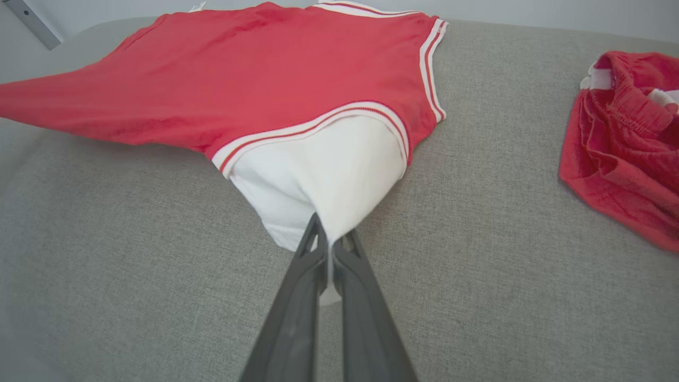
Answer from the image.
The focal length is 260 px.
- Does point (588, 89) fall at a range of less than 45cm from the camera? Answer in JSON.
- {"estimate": true}
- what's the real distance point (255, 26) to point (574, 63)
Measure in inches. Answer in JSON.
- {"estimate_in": 13.8}
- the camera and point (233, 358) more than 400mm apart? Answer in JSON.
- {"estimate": false}
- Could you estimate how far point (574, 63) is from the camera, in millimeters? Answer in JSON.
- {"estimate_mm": 245}
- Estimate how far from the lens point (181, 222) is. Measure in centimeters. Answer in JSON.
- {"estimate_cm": 19.0}
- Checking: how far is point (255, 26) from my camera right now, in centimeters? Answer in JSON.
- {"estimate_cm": 31.7}
